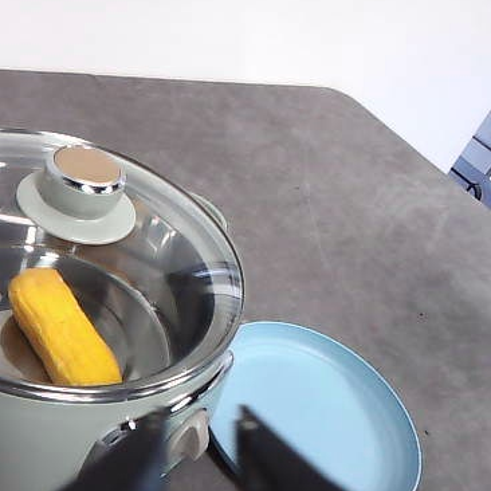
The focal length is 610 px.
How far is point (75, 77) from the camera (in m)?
0.86
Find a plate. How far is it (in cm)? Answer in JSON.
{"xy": [306, 385], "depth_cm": 55.2}
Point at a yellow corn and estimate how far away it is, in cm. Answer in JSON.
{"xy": [74, 352], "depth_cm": 40.4}
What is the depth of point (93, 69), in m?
0.89
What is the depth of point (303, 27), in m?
1.04
